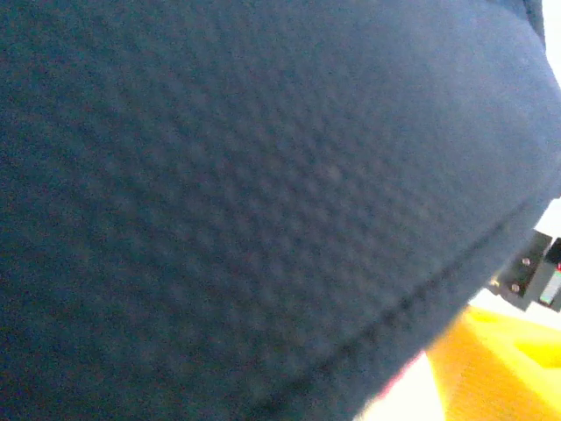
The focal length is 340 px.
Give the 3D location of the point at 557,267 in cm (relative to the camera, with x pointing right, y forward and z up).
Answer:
(17.1, 20.9, -3.6)

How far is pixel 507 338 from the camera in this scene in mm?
69

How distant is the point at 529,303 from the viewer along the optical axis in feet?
0.76

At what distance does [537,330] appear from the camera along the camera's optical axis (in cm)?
7.2

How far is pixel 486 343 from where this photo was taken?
6.8cm

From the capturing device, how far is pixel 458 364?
77mm

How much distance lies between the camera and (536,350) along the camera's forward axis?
0.07m

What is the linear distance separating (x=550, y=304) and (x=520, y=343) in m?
0.20

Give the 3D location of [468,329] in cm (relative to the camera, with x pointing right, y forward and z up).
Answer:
(4.1, 7.4, -2.6)

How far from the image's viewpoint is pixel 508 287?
0.805 feet

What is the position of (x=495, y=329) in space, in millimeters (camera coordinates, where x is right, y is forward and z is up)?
(46, 73, -26)

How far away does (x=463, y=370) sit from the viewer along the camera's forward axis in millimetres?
75

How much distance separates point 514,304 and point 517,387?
0.745ft

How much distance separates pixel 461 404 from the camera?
75 mm
